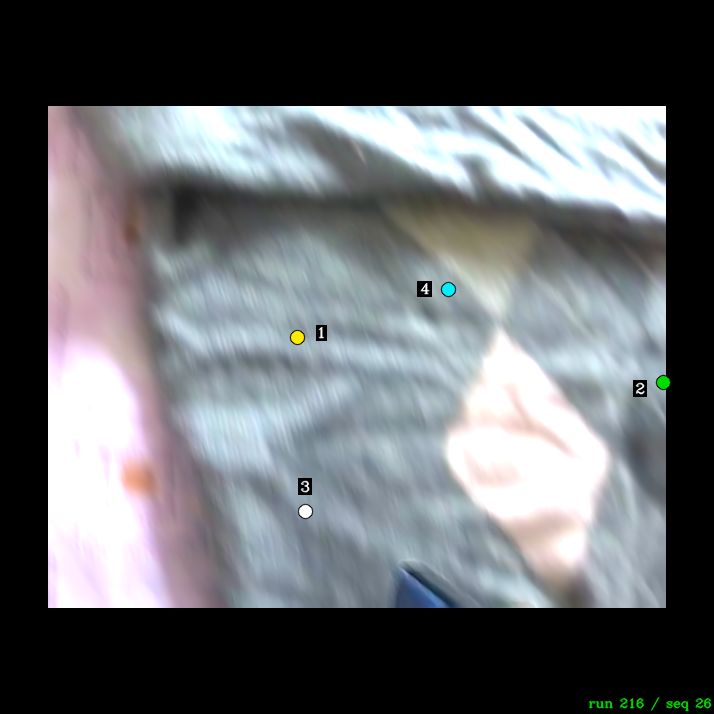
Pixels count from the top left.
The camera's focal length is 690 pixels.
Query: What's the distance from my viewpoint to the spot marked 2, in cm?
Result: 26.3 cm
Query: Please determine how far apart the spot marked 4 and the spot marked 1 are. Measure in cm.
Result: 6.4 cm
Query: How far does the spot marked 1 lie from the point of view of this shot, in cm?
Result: 21.6 cm
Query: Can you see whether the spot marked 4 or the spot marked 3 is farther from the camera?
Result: The spot marked 4
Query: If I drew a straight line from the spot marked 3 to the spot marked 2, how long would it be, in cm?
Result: 16.4 cm
